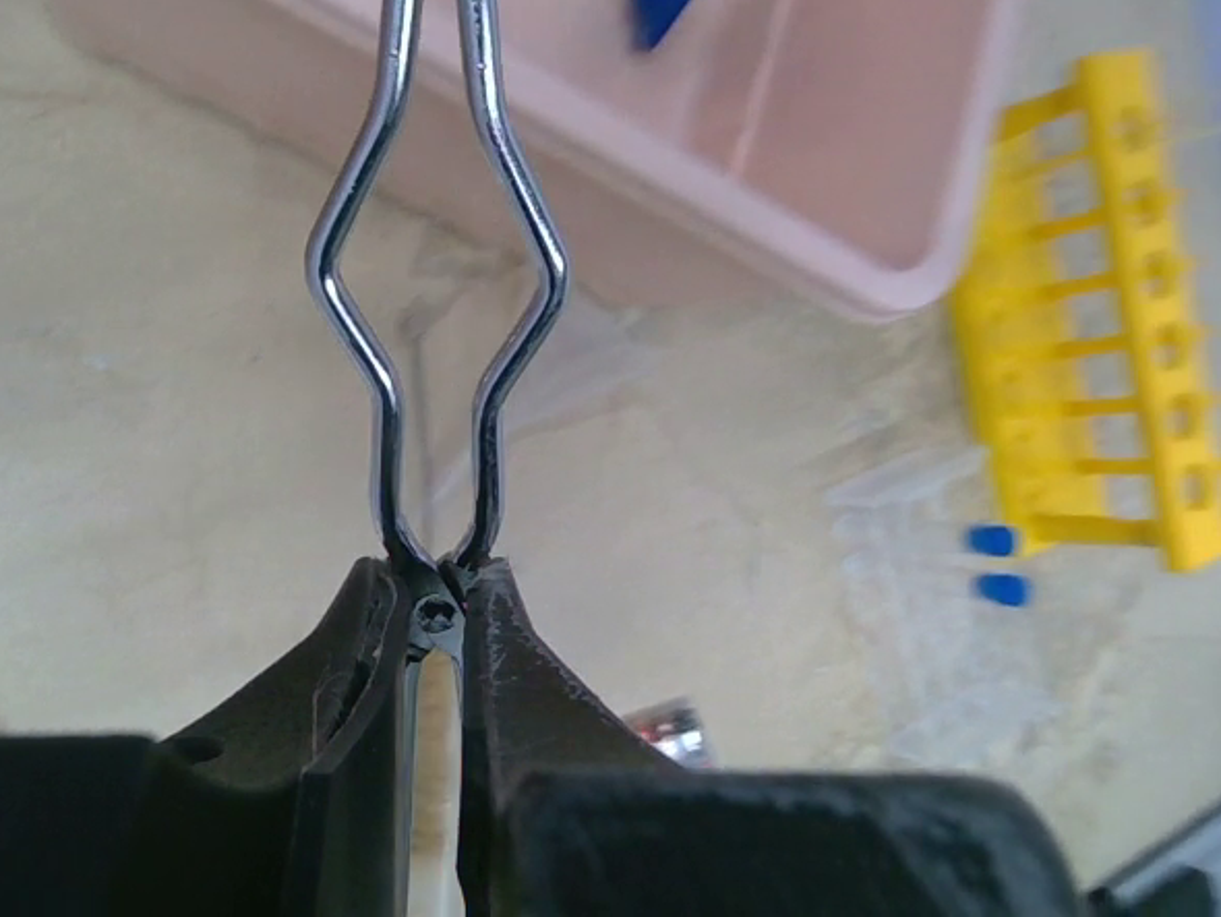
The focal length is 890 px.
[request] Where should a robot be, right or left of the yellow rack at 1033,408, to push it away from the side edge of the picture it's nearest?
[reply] right
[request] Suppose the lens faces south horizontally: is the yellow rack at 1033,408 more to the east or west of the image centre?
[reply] west
